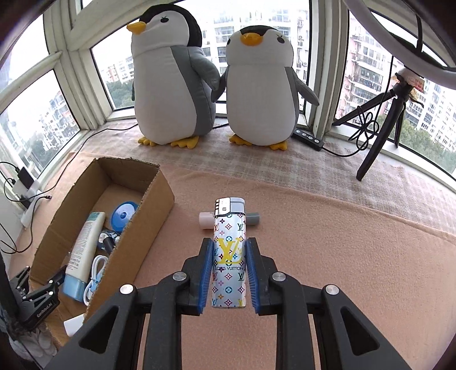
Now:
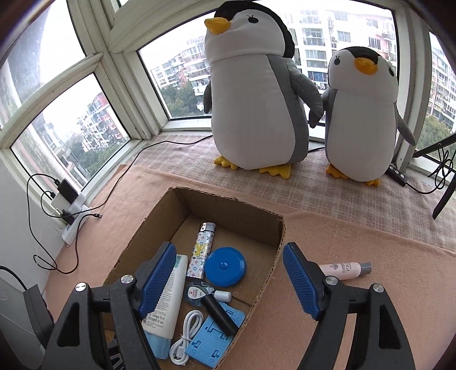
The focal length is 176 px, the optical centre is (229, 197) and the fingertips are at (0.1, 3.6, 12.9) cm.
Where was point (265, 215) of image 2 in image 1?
[150, 168]
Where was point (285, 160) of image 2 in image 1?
[190, 133]
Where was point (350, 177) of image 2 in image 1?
[252, 142]
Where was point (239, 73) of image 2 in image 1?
[150, 63]
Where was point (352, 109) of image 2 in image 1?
[241, 78]
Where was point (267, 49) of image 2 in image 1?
[172, 42]
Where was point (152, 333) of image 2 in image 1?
[69, 274]
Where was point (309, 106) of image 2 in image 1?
[207, 83]
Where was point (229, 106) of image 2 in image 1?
[144, 91]
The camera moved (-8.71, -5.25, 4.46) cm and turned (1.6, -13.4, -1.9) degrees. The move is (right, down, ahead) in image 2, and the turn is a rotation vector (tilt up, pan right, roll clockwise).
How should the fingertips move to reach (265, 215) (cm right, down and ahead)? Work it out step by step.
Same point in image 1: (150, 168)
Lens distortion: too large to triangulate
Depth by eye: about 18.1 cm
Right of the camera = (x - centre x) * depth / focal length = (265 - 229) * 18.1 / 176 = 3.7 cm
Down from the camera = (y - centre y) * depth / focal length = (215 - 197) * 18.1 / 176 = 1.9 cm
Offset = (right, down, depth) - fingertips = (3.7, 1.9, 18.1) - (0.1, 3.6, 12.9) = (3.6, -1.7, 5.2) cm
Between the fingers? no
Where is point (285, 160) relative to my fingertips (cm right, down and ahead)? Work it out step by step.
Same point in image 1: (190, 133)
Lens distortion: too large to triangulate
Depth by eye: about 27.6 cm
Right of the camera: about 9.2 cm
Down from the camera: about -6.1 cm
Offset = (right, down, depth) - fingertips = (9.2, -6.1, 27.6) - (0.1, 3.6, 12.9) = (9.1, -9.7, 14.7) cm
Between the fingers? no
